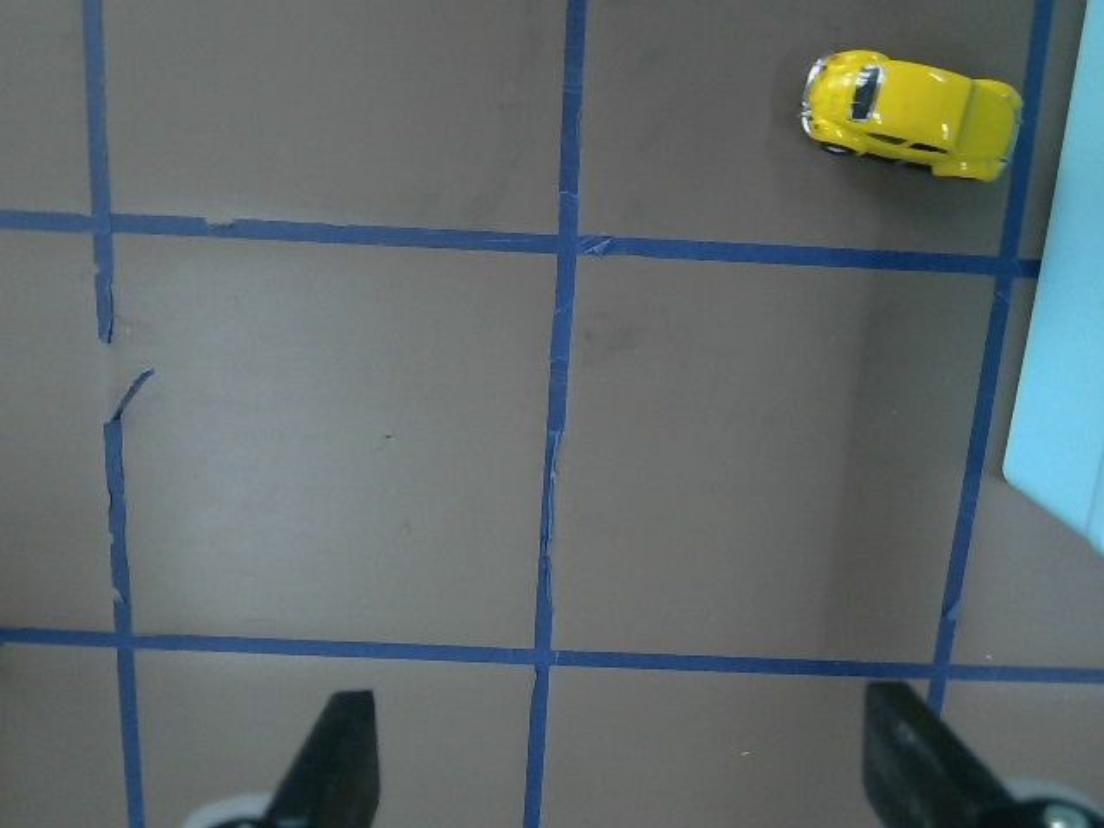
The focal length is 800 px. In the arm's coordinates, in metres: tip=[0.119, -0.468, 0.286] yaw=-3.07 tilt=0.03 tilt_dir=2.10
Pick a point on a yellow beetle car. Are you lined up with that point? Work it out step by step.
Yellow beetle car: at (944, 121)
Where the gripper would land: (571, 445)
Offset right in the image ≈ 0.178 m
Offset up in the image ≈ 0.161 m
Image right, in the arm's axes = (cos(yaw), sin(yaw)) = (cos(-3.07), sin(-3.07)) = (-0.997, -0.072)
Image up, in the arm's axes = (-sin(yaw), cos(yaw)) = (0.072, -0.997)
Move = offset right × image right + offset up × image up = 0.178 × (-0.997, -0.072) + 0.161 × (0.072, -0.997) = (-0.166, -0.173) m
New position = tip + move = (0.119, -0.468) + (-0.166, -0.173) = (-0.047, -0.641) m
Distance to move = √((-0.166)² + (-0.173)²) = 0.240 m
Lined up (within 0.02 m)? 0.240 ≥ 0.02, so no
